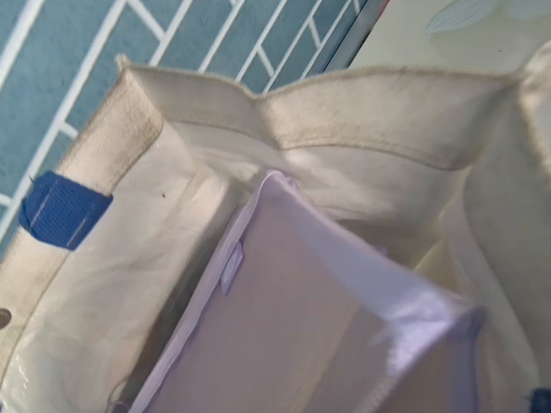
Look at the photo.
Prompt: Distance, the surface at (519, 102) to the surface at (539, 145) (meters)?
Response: 0.010 m

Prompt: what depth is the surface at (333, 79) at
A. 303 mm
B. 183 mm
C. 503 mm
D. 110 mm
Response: D. 110 mm

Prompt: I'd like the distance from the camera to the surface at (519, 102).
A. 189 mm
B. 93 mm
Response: B. 93 mm

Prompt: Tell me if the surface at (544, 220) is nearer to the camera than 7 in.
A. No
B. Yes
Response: B. Yes

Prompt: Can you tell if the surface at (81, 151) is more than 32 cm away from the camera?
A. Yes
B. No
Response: B. No

